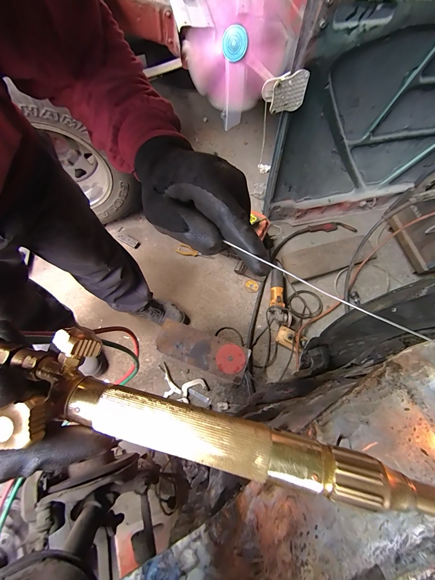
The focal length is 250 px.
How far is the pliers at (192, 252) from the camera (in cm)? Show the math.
Edges: (179, 246), (211, 259)
Physical size parallel to the image plane: about 18.1 cm
Apparent size = sqrt((211 - 179)^2 + (259 - 246)^2) = 35 px
Distance from the camera = focal length * physical size / apparent size = 250 * 18.1 / 35 = 129.3 cm
